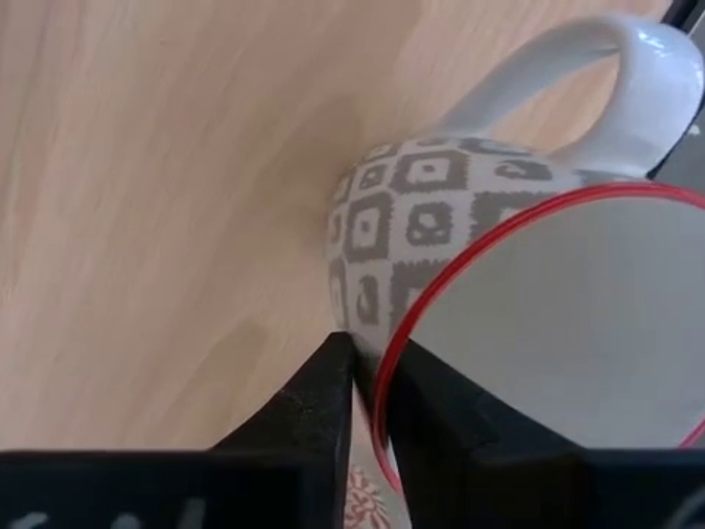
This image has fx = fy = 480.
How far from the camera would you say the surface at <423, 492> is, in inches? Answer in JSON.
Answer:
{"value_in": 3.1}
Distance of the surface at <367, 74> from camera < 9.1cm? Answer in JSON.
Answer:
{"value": false}
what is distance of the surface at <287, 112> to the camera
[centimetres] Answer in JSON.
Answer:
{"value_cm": 16.7}
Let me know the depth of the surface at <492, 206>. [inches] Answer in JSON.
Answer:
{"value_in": 3.6}
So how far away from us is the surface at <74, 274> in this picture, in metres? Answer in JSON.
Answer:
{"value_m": 0.168}
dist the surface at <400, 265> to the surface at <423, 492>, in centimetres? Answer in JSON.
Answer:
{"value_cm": 4.1}
